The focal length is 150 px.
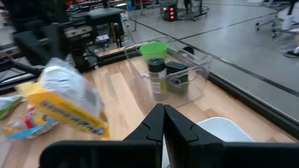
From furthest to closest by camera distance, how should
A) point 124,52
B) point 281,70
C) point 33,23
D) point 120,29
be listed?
point 281,70
point 120,29
point 124,52
point 33,23

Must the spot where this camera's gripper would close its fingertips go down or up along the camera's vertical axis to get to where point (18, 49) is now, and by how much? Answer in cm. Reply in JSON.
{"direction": "up", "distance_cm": 7.5}

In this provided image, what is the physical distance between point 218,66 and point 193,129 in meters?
2.502

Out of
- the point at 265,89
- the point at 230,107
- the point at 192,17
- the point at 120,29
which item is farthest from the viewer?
the point at 192,17

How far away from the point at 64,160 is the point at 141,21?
19.020 ft

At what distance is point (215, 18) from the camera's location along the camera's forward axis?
4583 mm

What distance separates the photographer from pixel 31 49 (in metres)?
0.228

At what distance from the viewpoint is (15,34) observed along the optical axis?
0.223 meters

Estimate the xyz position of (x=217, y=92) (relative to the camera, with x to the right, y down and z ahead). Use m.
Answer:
(0.185, 0.022, 0.411)

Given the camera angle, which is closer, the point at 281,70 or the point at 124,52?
the point at 124,52

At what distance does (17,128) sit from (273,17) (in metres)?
4.916

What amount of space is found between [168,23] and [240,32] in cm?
228.1

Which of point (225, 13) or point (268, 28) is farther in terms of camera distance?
point (225, 13)

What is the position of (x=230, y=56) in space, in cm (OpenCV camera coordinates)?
(134.4, -46.3, 251.1)

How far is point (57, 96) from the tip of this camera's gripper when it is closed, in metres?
0.126

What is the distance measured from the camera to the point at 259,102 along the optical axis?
332mm

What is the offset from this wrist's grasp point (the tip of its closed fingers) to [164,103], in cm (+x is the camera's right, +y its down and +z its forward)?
(2.8, 3.2, 29.3)

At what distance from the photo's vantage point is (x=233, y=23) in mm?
3938

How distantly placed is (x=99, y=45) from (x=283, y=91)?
3257 millimetres

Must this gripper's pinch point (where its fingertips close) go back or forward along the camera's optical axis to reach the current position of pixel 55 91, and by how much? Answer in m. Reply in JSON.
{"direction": "forward", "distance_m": 0.058}

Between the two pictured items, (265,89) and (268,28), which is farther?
(268,28)

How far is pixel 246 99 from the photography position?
350 millimetres

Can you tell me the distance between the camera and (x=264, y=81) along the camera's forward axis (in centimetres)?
186.1

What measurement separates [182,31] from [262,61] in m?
2.156

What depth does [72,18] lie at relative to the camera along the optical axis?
0.270 m

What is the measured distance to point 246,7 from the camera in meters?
5.030

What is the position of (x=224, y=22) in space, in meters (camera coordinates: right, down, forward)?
(2.024, -1.676, 4.081)
